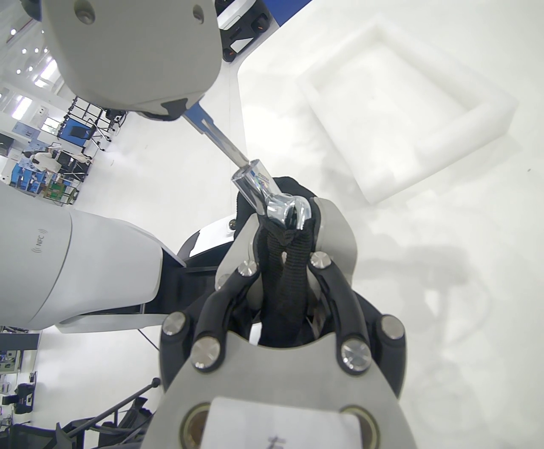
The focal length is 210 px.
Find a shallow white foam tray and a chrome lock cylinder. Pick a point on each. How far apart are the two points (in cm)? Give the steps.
Shallow white foam tray: pixel (408, 111), depth ≈ 25.6 cm
Chrome lock cylinder: pixel (255, 183), depth ≈ 9.9 cm
Difference in the image plane ≈ 21.7 cm
Depth difference = 25.6 - 9.9 = 15.7 cm
Distance = √(difference in the image plane² + depth difference²) = √(21.7² + 15.7²) = 26.8 cm
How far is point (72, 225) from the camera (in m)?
0.333
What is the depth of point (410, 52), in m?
0.263
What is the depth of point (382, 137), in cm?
26.5
